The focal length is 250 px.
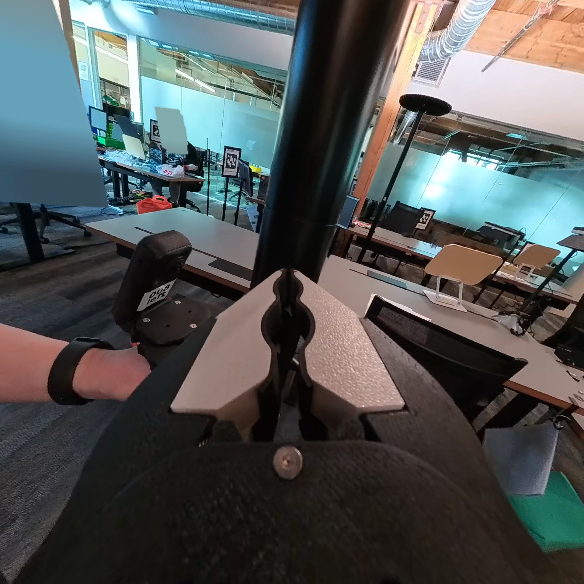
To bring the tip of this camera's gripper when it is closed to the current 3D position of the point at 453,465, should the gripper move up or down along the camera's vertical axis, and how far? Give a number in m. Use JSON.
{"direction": "down", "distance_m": 0.051}

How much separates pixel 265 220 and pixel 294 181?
0.032m

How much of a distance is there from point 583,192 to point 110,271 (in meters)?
6.290

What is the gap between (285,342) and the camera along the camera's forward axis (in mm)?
180

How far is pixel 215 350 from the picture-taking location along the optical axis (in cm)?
8.1

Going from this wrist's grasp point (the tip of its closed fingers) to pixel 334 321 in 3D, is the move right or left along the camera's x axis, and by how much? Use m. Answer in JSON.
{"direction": "right", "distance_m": 0.018}

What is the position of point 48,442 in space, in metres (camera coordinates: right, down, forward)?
(-1.073, 0.663, 1.079)

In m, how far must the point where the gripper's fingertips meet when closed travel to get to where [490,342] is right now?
1.440

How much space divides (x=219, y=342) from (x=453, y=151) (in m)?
5.153

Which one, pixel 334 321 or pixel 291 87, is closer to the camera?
pixel 334 321

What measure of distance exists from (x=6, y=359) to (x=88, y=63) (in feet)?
22.274

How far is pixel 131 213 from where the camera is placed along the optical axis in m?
3.541

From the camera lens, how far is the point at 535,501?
112.2 centimetres

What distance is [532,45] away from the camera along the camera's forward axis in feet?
10.137

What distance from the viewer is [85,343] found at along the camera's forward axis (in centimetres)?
26.0

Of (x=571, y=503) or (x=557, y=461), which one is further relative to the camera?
(x=557, y=461)

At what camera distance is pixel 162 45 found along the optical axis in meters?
4.426

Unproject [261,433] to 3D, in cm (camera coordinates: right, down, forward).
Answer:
(-2.8, 13.2, 22.9)

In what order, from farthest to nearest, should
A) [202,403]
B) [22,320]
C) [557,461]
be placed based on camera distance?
[557,461], [22,320], [202,403]

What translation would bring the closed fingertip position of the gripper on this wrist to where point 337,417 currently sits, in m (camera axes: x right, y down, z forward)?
(0.014, 0.048, -0.086)

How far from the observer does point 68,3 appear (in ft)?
11.398

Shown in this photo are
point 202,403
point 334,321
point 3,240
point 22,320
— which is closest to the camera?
point 202,403

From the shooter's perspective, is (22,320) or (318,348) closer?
(318,348)

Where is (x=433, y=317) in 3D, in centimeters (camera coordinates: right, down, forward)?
(72.8, 13.1, 126.0)

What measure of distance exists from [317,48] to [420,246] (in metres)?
3.149

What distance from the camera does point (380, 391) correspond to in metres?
0.068

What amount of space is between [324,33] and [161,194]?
4328 mm
